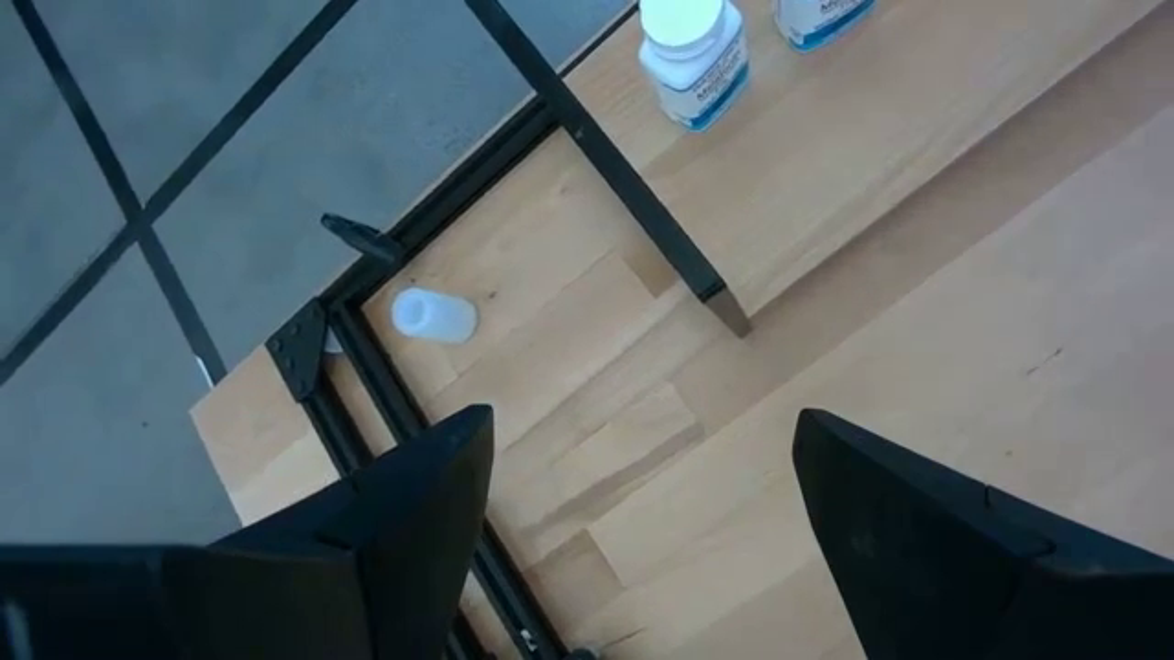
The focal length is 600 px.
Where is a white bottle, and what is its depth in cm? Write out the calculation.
Position in the image: (433, 314)
Endpoints: (430, 338), (438, 292)
Apparent size = √((438 − 430)² + (338 − 292)²) = 47 px
Actual size ≈ 3.1 cm
Depth = focal length × actual size / apparent size = 600 × 3.1 / 47 = 39.6 cm
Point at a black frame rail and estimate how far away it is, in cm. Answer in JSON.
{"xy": [332, 312], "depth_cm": 46.1}
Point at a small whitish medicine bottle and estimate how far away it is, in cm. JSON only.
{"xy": [694, 54], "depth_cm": 28.5}
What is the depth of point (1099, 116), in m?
0.331
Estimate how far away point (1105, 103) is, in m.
0.330
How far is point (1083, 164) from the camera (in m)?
0.331
